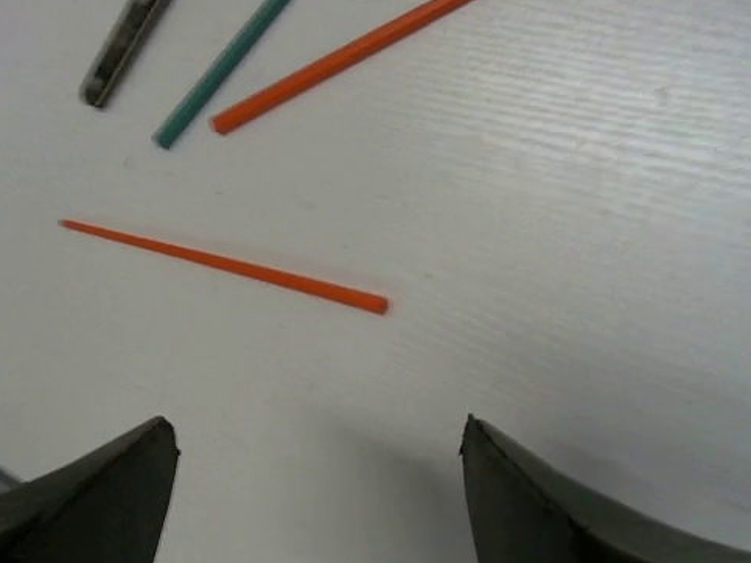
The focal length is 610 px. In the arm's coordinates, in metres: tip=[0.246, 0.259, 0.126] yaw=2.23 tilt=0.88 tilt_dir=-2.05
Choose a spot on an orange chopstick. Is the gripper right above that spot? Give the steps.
Orange chopstick: at (324, 290)
Going straight down, the gripper lands at: (451, 380)
Offset right in the picture ≈ -0.055 m
Offset up in the picture ≈ 0.036 m
Picture right, in the arm's axes = (cos(yaw), sin(yaw)) = (cos(2.23), sin(2.23)) = (-0.612, 0.790)
Picture up, in the arm's axes = (-sin(yaw), cos(yaw)) = (-0.790, -0.612)
Move = offset right * picture right + offset up * picture up = -0.055 * (-0.612, 0.790) + 0.036 * (-0.790, -0.612) = (0.005, -0.065) m
New position = tip + move = (0.246, 0.259) + (0.005, -0.065) = (0.251, 0.194) m
Length of the move = sqrt(0.005^2 + (-0.065)^2) = 0.065 m
Lined up (within 0.02 m)? 0.065 >= 0.02, so no
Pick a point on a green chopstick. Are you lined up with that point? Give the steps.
Green chopstick: at (224, 69)
Going straight down, the gripper lands at: (451, 380)
Offset right in the picture ≈ -0.102 m
Offset up in the picture ≈ 0.132 m
Picture right, in the arm's axes = (cos(yaw), sin(yaw)) = (cos(2.23), sin(2.23)) = (-0.612, 0.790)
Picture up, in the arm's axes = (-sin(yaw), cos(yaw)) = (-0.790, -0.612)
Move = offset right * picture right + offset up * picture up = -0.102 * (-0.612, 0.790) + 0.132 * (-0.790, -0.612) = (-0.042, -0.161) m
New position = tip + move = (0.246, 0.259) + (-0.042, -0.161) = (0.204, 0.098) m
Length of the move = sqrt((-0.042)^2 + (-0.161)^2) = 0.166 m
Lined up (within 0.02 m)? 0.166 >= 0.02, so no
